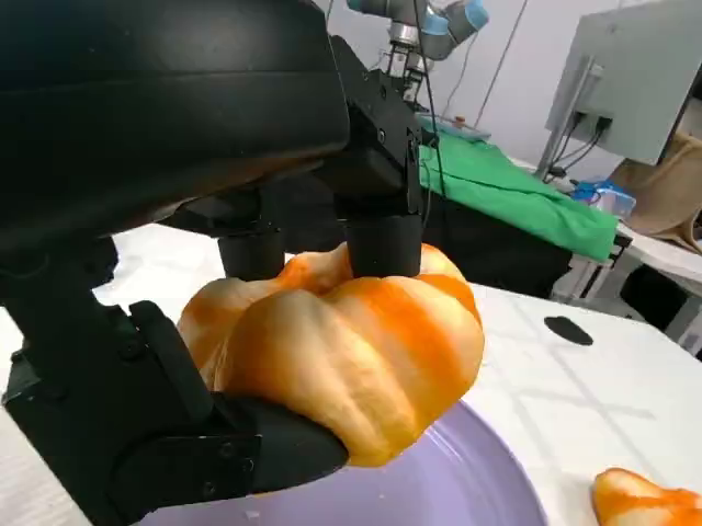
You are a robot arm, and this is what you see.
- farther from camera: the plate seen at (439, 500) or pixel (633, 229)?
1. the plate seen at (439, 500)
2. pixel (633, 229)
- 2. pixel (633, 229)
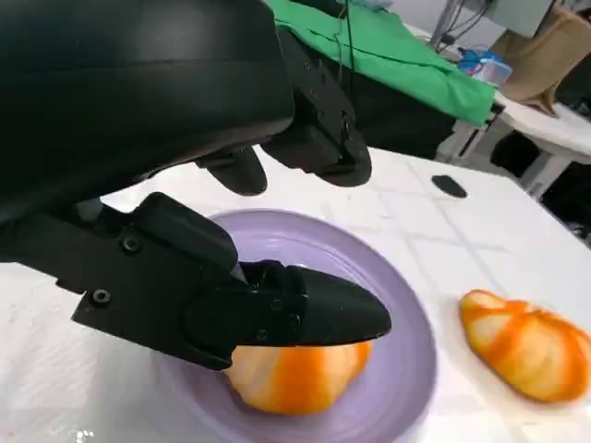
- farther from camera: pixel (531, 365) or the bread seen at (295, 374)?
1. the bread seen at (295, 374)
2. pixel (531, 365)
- 2. pixel (531, 365)
